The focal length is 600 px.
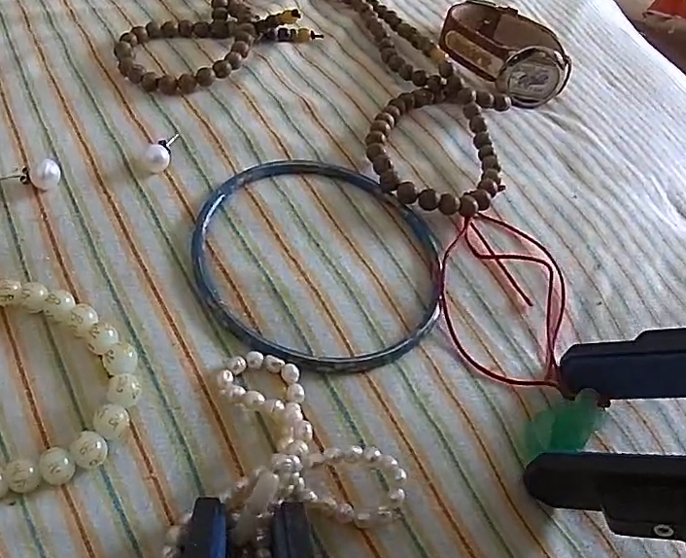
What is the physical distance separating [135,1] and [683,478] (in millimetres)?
258

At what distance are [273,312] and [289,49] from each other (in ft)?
0.42

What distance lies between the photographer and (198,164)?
174mm

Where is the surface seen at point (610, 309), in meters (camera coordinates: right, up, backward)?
(0.089, -0.007, -0.185)

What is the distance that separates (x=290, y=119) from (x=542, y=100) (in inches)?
4.85

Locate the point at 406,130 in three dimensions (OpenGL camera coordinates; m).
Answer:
(0.024, 0.053, -0.209)

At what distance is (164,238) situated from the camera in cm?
15.5

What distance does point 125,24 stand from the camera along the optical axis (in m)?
0.22

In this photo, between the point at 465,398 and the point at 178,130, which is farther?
the point at 178,130

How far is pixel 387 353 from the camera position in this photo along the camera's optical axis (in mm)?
149

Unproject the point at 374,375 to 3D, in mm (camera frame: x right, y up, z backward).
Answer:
(8, -24, -147)

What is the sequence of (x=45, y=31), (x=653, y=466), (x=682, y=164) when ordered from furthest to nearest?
(x=682, y=164) → (x=45, y=31) → (x=653, y=466)

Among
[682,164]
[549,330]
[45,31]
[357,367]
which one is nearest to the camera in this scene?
[357,367]

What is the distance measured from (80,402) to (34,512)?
0.03 m

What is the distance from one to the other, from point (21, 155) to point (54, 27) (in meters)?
0.08

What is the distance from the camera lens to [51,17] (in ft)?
0.70

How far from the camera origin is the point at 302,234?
0.551ft

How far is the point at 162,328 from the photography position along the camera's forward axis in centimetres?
13.9

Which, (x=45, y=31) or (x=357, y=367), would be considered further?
(x=45, y=31)

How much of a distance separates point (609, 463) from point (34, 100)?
20.3cm

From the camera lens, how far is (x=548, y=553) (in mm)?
129

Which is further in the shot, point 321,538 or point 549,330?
point 549,330

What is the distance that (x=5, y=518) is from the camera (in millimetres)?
101
